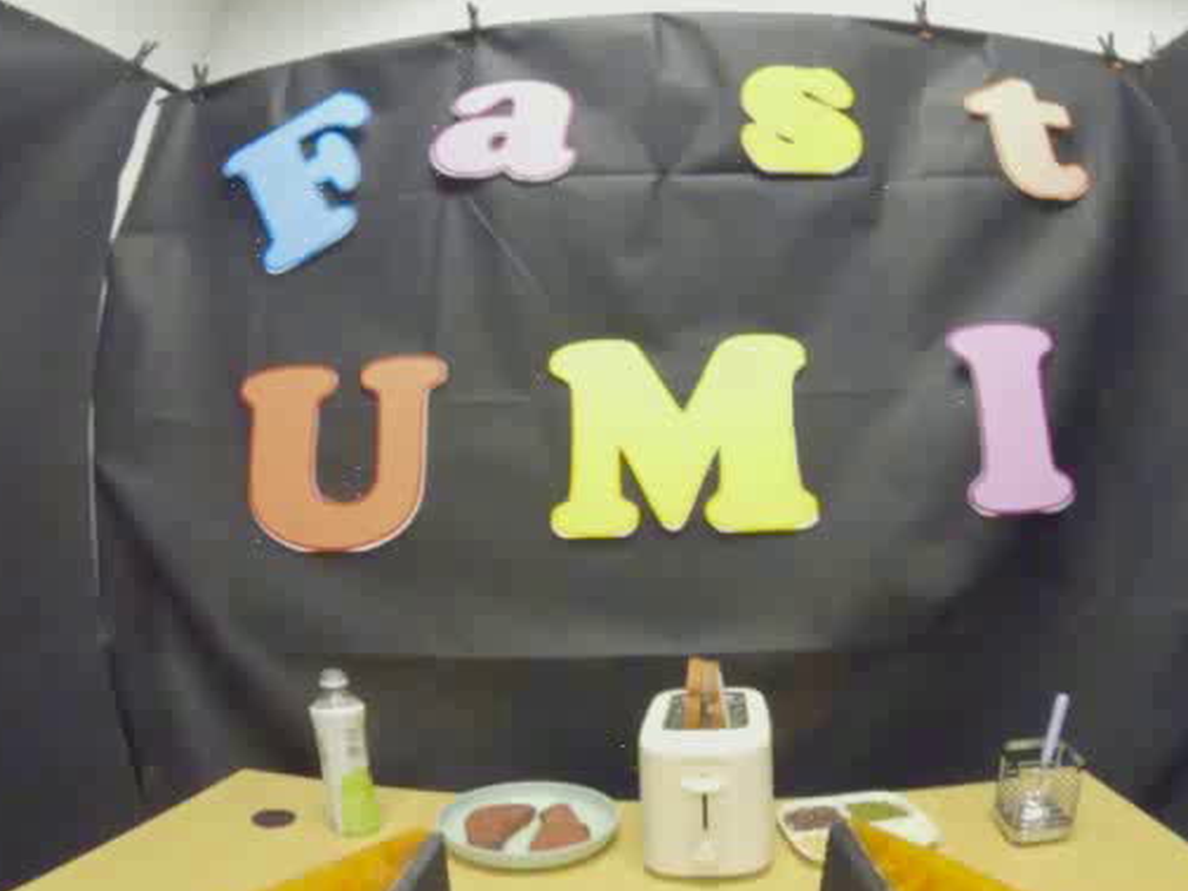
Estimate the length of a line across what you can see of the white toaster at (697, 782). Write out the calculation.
True span ≈ 12.5 cm
Endpoints: (639, 785), (771, 779)
Apparent span = √((771 − 639)² + (785 − 779)²) = 132 px
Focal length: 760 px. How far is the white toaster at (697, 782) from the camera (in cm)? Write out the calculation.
Distance from the camera = focal length × true span ÷ apparent span = 760 × 12.5 ÷ 132 = 72.0 cm
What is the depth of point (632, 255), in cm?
101.2
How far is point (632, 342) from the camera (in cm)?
100.6
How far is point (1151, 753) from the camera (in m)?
0.890
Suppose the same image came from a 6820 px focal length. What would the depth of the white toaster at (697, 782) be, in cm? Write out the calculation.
Distance from the camera = focal length × true span ÷ apparent span = 6820 × 12.5 ÷ 132 = 645.8 cm
